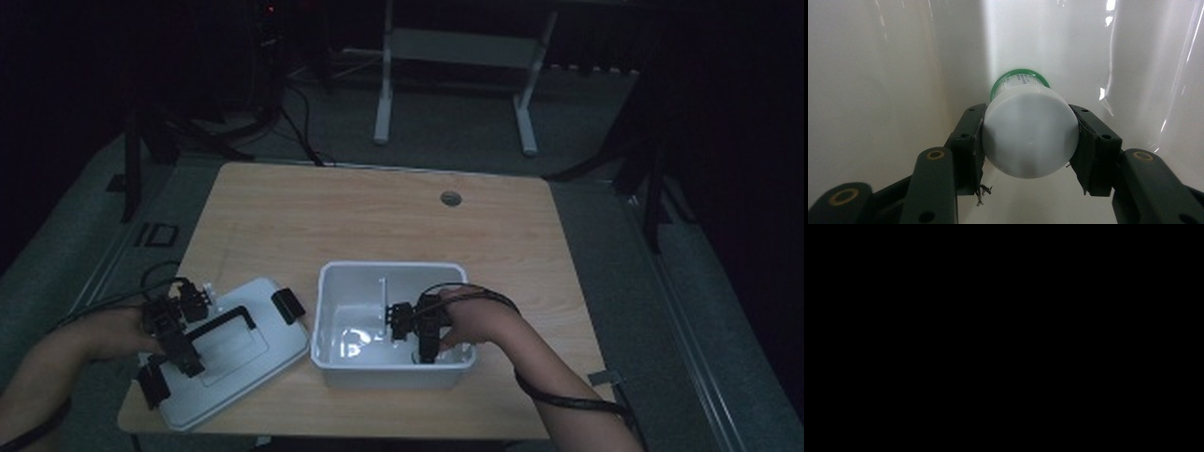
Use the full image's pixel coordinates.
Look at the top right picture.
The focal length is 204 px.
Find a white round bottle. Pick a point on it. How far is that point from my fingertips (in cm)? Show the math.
Where the fingertips would meet: at (1021, 124), depth: about 11.2 cm
White round bottle: at (1027, 137), depth: about 8.2 cm
Ahead = object depth - fingertip depth = 8.2 - 11.2 = -3.0 cm
Right of the fingertips: about 0.0 cm
Down from the fingertips: about 0.4 cm
Distance = sqrt(ahead^2 + right^2 + down^2) = sqrt((-3.0)^2 + 0.0^2 + 0.4^2) = 3.0 cm
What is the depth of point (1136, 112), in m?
0.141
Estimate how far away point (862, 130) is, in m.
0.155
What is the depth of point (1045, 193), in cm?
17.4
